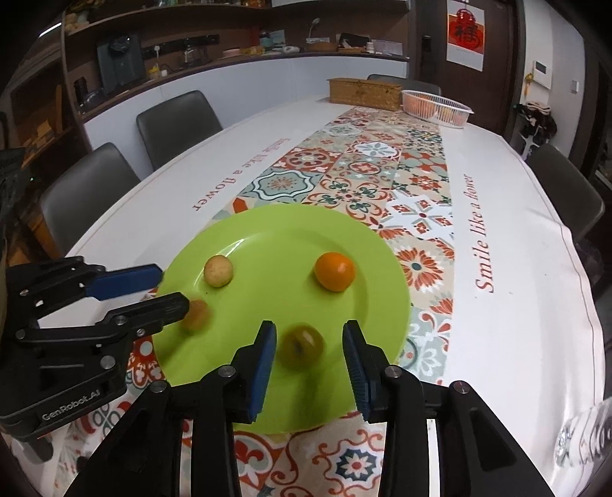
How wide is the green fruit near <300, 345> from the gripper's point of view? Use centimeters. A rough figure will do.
3 centimeters
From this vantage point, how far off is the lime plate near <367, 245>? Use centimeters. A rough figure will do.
21 centimeters
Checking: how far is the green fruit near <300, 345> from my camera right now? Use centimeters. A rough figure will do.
14 centimeters
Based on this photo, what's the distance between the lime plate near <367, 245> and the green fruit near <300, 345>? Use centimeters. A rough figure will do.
11 centimeters
